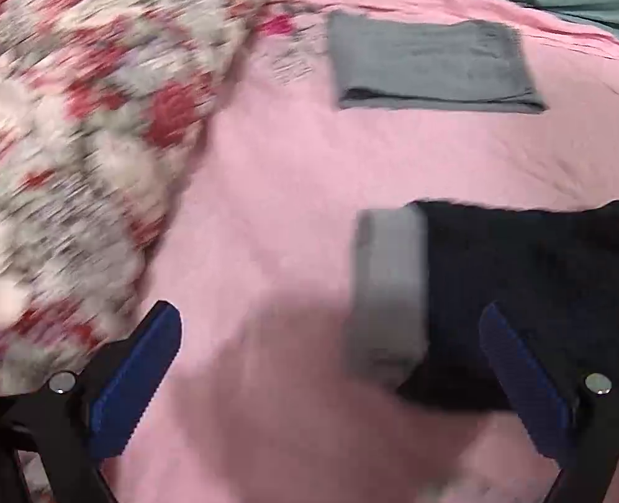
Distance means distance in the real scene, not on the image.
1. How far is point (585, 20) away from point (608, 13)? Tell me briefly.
2.7 inches
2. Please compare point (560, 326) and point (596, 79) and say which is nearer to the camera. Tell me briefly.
It looks like point (560, 326) is nearer.
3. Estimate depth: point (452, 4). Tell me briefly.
The depth is 18.1 inches.
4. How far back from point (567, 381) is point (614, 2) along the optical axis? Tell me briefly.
13.8 inches more distance.
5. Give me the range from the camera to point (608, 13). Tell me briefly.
Roughly 17.5 inches.
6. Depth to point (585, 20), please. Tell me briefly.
Somewhere near 18.2 inches.
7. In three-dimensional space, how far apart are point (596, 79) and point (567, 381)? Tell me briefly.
About 22.7 inches.
